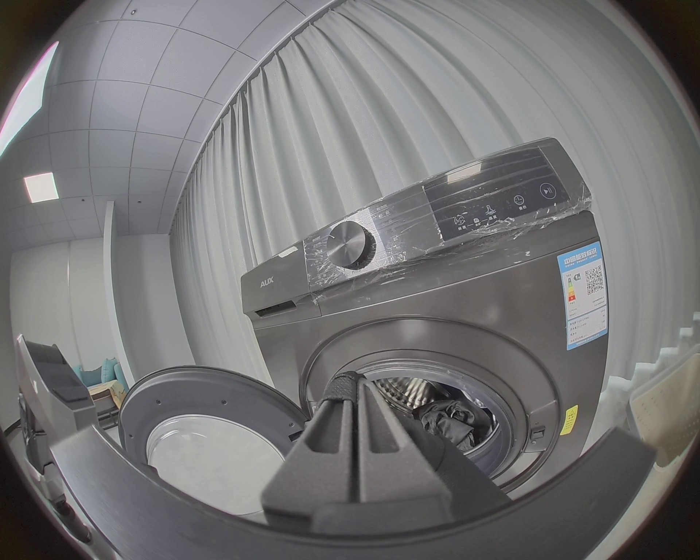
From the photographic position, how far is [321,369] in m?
0.317

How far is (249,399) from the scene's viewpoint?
0.907 feet

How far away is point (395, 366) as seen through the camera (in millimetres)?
247

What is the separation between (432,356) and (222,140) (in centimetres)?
247.8

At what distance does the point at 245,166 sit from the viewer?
1.167 meters

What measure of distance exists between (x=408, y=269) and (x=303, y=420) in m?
0.347

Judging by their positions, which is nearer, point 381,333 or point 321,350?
point 381,333

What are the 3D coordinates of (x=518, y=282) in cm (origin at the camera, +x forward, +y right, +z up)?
(16.0, 17.6, -0.4)

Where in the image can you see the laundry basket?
(668, 408)

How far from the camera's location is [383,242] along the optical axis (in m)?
0.223

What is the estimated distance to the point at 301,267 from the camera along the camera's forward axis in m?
0.292

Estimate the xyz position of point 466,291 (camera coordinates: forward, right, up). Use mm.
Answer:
(188, 126, -13)

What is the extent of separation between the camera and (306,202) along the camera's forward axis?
3.236ft

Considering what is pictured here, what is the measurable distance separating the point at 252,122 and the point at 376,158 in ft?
3.958

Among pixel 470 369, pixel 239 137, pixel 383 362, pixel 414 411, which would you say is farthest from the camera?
pixel 239 137

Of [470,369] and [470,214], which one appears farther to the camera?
[470,369]

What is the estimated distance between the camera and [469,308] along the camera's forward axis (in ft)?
0.621

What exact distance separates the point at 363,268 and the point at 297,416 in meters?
0.311
